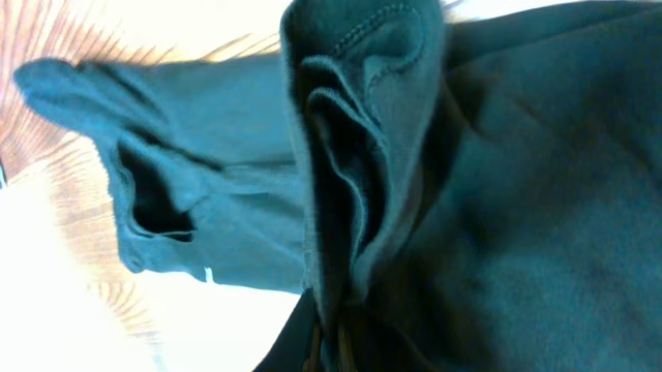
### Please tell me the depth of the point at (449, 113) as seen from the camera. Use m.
0.132

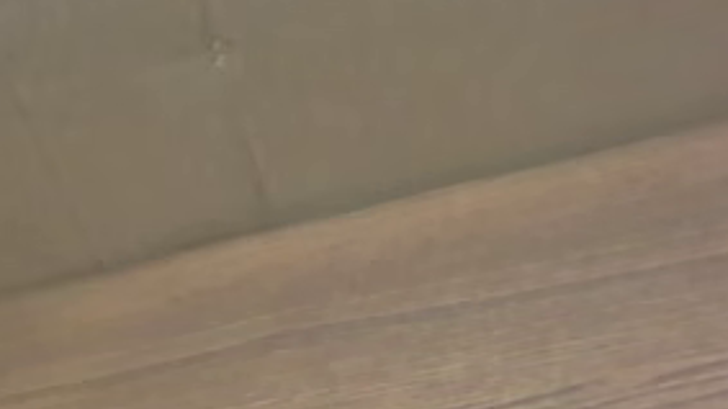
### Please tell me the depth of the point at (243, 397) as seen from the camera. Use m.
0.449

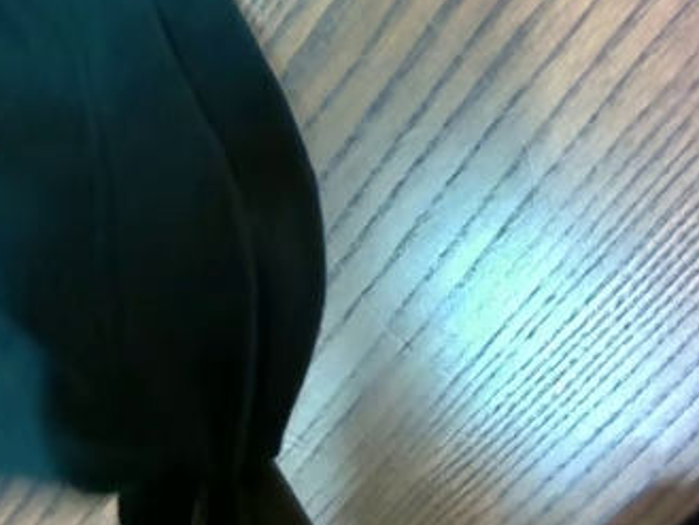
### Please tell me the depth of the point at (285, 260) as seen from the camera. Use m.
0.197

